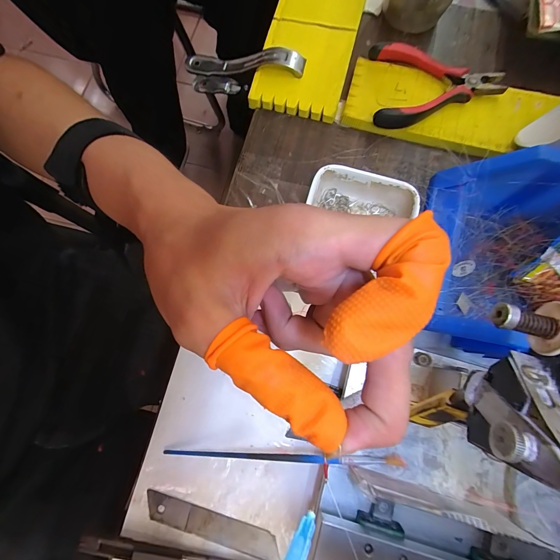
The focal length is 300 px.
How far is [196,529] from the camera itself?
21.0cm

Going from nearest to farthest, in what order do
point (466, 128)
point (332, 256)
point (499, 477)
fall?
point (332, 256) → point (499, 477) → point (466, 128)

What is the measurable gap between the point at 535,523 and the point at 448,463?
4.6cm

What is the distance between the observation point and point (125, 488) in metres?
0.34

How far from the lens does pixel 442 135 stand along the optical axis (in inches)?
10.04

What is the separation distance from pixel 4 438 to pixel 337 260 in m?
0.36

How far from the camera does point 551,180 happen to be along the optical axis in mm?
186

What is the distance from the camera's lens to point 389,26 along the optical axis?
291 mm

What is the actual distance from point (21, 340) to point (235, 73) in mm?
318

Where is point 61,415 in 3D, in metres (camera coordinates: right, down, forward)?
(-0.223, 0.138, 0.307)

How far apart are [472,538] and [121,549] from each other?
229mm

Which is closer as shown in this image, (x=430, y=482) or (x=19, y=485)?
(x=430, y=482)

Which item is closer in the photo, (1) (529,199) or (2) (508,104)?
(1) (529,199)

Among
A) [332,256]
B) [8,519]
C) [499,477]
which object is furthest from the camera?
[8,519]

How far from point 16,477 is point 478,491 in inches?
15.61

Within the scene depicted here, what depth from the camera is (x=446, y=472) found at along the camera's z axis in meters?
0.19

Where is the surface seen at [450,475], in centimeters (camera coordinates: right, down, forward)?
(10.8, 12.4, 19.1)

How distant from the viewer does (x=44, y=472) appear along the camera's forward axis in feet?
0.99

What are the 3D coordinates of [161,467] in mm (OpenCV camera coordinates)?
(-86, 136, 218)

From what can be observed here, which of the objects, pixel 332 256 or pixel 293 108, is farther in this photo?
pixel 293 108

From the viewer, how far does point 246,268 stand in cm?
10.0

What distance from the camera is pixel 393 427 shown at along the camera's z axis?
9.4cm

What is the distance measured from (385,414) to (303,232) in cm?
6.2
